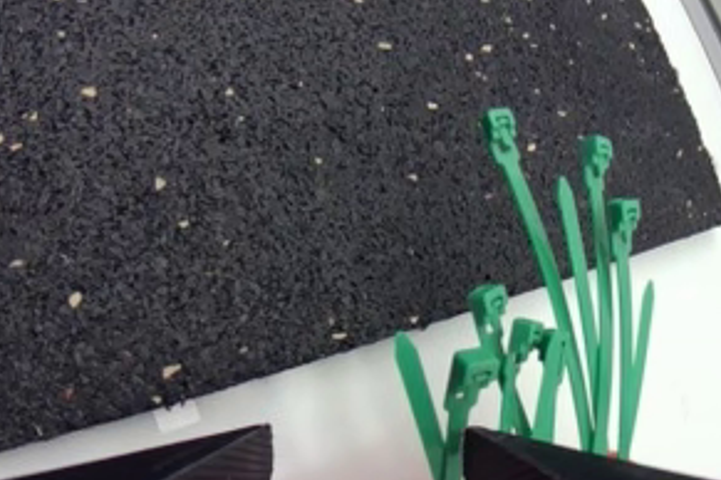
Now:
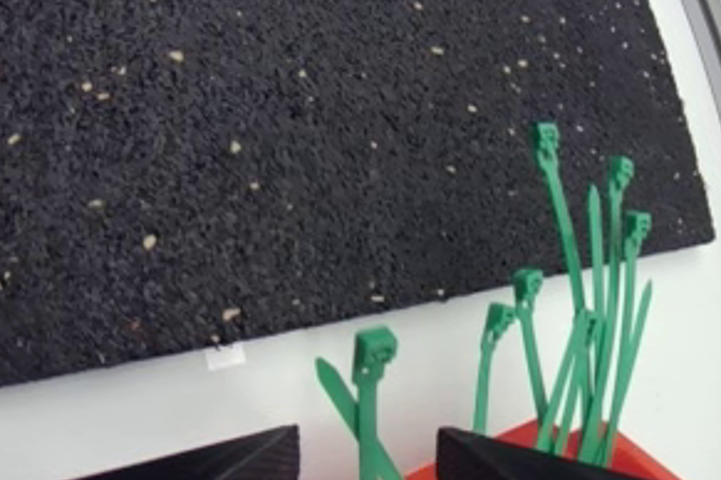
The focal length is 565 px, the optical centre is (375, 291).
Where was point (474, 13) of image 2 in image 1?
[425, 0]
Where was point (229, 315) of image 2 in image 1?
[169, 372]
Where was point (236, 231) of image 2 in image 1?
[168, 277]
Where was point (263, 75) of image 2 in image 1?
[186, 99]
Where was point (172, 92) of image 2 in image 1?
[87, 132]
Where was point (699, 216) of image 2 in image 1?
[710, 195]
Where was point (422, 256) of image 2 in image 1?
[387, 280]
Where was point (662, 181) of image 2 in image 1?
[664, 162]
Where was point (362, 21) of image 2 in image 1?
[295, 24]
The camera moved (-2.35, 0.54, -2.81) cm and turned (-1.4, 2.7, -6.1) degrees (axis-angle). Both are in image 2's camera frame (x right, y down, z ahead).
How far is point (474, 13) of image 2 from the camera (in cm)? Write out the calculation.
Same point in image 1: (425, 0)
Lens distortion: too large to triangulate
Estimated depth ~ 25.2 cm
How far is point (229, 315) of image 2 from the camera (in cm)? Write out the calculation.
Same point in image 1: (169, 372)
Lens distortion: too large to triangulate
Estimated depth ~ 19.2 cm
